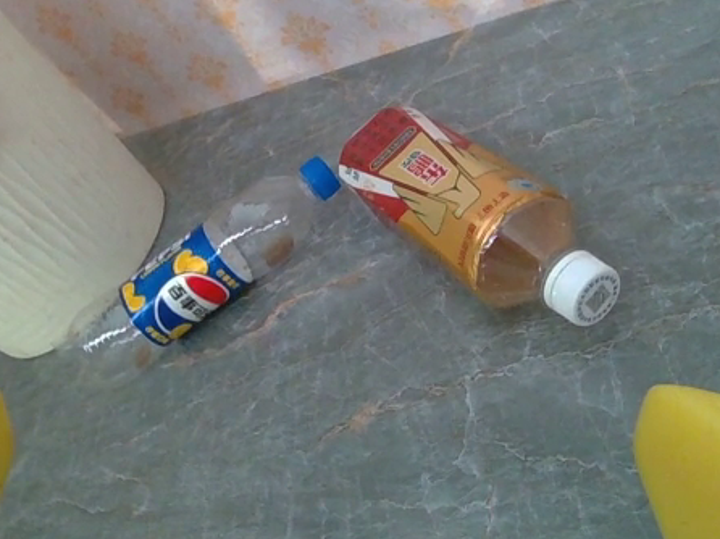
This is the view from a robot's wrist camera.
<question>how far do I still have to push forward to be even with the Pepsi bottle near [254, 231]
In inches, please. Tell me briefly.</question>
<answer>About 12.4 in along the axis.</answer>
<question>how much distance between gripper fingers and the orange label
In inches, please. Tell me briefly.</question>
<answer>The orange label is 9.5 in away.</answer>
<question>left/right distance from the fingertips to the Pepsi bottle
In inches, please. Tell me briefly.</question>
<answer>My estimate is 1.8 in to the left.</answer>
